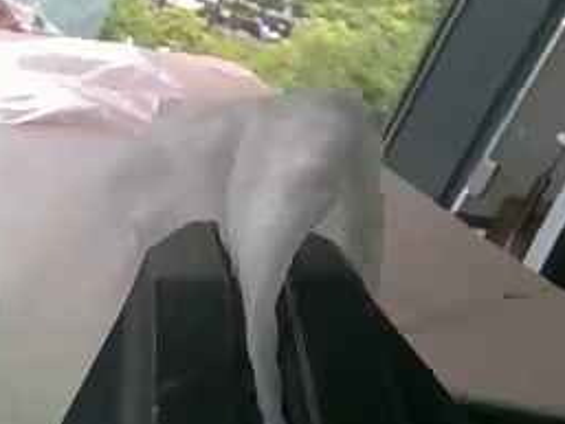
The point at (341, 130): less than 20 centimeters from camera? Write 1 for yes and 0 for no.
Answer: 1
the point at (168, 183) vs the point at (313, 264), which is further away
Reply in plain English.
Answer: That would be the point at (168, 183).
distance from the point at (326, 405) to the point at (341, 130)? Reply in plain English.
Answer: 4.1 centimeters
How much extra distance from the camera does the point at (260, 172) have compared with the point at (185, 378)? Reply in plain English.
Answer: The point at (260, 172) sits 2.8 centimeters further back.
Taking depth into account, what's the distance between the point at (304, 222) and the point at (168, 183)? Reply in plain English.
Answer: About 3.2 centimeters.
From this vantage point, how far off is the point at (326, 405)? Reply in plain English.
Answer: That's 6.6 centimeters.
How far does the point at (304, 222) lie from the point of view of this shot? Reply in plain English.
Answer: The camera is 8.4 centimeters from the point at (304, 222).
